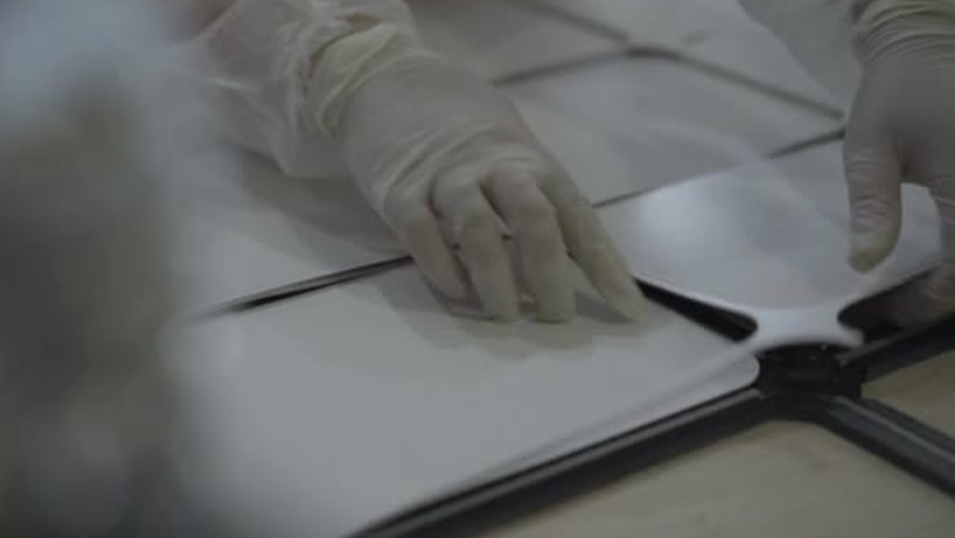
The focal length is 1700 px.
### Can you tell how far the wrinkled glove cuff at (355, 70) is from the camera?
84.2 cm.

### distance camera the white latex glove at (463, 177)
78.1 cm.

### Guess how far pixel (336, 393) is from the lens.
73.3 cm.

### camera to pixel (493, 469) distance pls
68.1 cm.

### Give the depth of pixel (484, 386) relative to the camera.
73.5 cm.

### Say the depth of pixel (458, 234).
77.1 cm.

